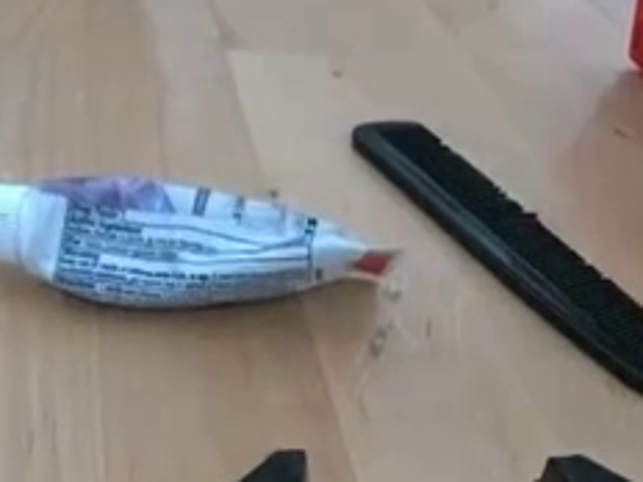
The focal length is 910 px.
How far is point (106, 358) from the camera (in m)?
0.19
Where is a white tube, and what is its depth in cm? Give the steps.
Position in the image: (145, 239)
Edges: (164, 184), (164, 308)
Apparent size = 308 - 184 = 124 px
Actual size ≈ 2.7 cm
Distance = focal length · actual size / apparent size = 910 · 2.7 / 124 = 19.8 cm
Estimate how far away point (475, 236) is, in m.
0.24
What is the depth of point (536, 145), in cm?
29.9
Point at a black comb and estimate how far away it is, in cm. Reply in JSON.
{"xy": [530, 259], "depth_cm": 23.7}
